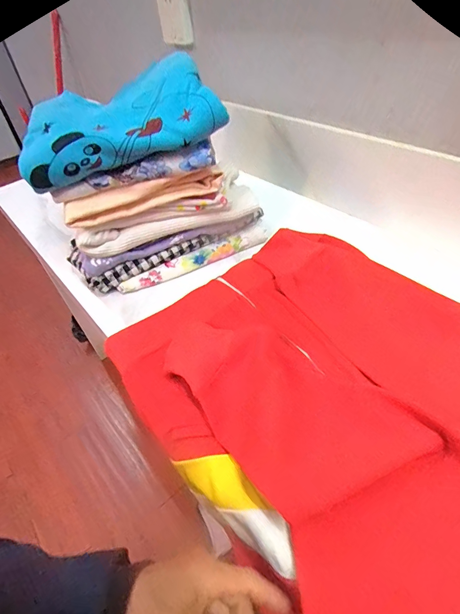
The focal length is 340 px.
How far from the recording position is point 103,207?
0.473m

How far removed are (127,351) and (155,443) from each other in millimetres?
735

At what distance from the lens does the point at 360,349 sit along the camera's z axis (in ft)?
1.499

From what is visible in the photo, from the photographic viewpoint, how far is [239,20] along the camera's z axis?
1.973 feet

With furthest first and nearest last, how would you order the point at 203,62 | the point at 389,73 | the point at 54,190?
the point at 203,62
the point at 389,73
the point at 54,190

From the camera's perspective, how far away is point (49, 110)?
44.2 centimetres

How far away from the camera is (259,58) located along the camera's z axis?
63.9 cm

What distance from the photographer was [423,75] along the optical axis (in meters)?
0.459

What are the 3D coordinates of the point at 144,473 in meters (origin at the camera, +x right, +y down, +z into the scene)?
(-0.264, 0.515, 1.054)

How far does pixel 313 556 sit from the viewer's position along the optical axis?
0.285 meters

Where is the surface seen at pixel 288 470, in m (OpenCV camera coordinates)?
(0.055, 0.155, 0.323)

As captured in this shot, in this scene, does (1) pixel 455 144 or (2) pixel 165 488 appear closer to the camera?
(1) pixel 455 144

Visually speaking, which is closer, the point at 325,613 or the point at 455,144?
the point at 325,613

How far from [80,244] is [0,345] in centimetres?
99.2

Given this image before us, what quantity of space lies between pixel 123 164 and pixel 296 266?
279mm

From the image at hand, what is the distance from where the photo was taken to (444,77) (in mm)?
442

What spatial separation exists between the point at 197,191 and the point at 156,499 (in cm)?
92.2

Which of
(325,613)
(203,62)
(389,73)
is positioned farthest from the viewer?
(203,62)

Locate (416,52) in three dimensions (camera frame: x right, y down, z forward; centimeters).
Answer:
(24.5, -33.4, 44.8)

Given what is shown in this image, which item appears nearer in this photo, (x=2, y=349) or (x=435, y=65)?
(x=435, y=65)

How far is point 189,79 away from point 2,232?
0.731 metres

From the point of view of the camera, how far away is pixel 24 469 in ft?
3.474

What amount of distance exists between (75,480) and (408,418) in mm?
1052
